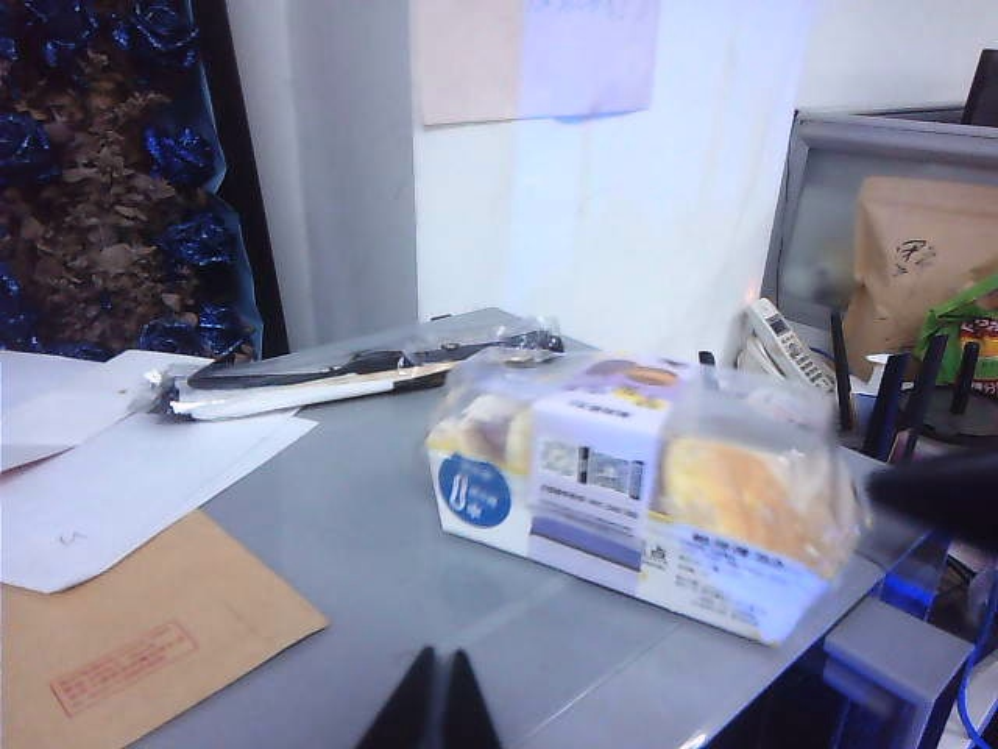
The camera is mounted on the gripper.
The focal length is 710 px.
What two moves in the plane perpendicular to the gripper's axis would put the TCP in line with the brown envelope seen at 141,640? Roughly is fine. Go 4 in left and 4 in down.
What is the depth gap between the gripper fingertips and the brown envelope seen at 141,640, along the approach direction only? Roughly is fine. 3 in.
